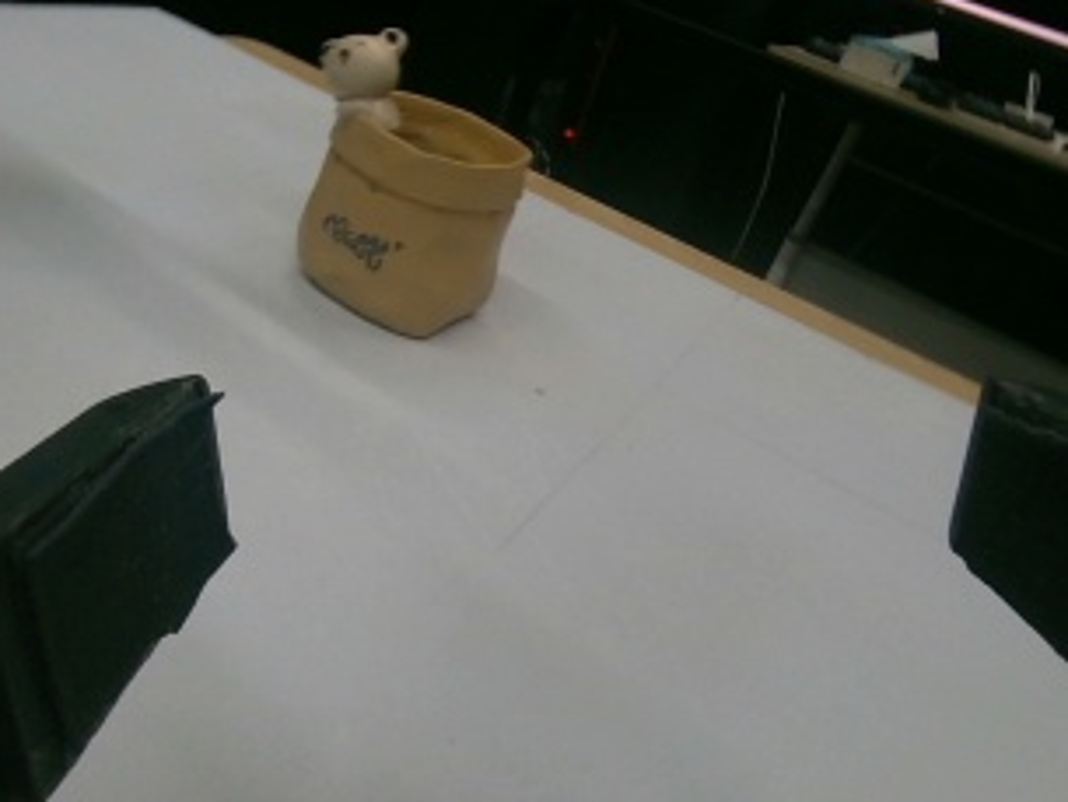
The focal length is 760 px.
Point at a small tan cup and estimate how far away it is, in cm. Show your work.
Pixel: (418, 183)
Endpoints: (321, 183), (499, 245)
Size in the image = sqrt((499 - 321)^2 + (245 - 183)^2) = 188 px
Actual size: about 7.4 cm
Depth = focal length * actual size / size in the image = 760 * 7.4 / 188 = 29.9 cm
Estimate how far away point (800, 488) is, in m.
0.302
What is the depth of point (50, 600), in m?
0.061
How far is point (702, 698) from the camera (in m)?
0.205
